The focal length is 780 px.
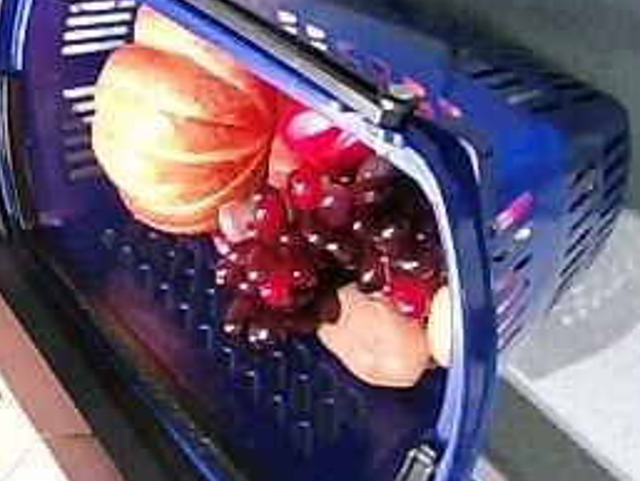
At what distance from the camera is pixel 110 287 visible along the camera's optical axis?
2.093 feet

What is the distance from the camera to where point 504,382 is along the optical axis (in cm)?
82.4

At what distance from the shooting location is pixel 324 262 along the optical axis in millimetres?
562

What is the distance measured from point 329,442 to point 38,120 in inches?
13.91

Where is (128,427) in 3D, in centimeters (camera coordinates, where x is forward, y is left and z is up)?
(55.8, 13.3, -12.9)

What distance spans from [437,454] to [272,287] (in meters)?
0.159

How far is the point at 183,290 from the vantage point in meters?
0.652

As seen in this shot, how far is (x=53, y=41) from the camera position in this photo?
24.53 inches

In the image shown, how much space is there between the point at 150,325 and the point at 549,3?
0.419 meters

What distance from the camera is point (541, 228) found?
1.544 feet

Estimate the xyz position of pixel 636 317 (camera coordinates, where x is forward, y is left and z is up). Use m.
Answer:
(0.722, -0.266, -0.063)

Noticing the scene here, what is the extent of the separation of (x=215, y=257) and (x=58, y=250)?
13.3 cm

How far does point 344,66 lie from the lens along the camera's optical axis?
372 mm

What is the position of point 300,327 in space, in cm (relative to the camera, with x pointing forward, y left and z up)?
(58.5, 1.5, -6.3)

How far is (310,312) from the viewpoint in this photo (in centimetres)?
59.0

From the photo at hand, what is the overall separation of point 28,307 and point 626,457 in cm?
54.2

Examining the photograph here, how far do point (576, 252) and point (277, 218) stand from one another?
0.681 ft

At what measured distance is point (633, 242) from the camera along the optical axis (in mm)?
700
